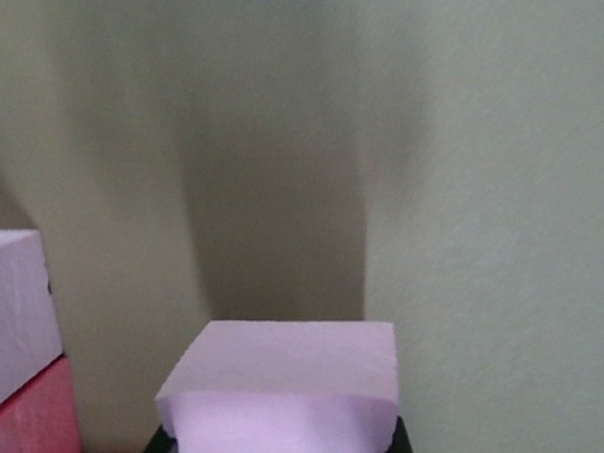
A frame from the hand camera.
How far do you reckon the pink foam cube at pixel (x=281, y=450) is from pixel (x=522, y=45) (millimetres)?
Somewhere around 165 millimeters.

i need the depth for pixel (x=522, y=45)
I need it in millimetres.
That's 202 millimeters.

What is the direct line distance between pixel (x=102, y=100) and pixel (x=147, y=284) (millimetres)?
~81 millimeters

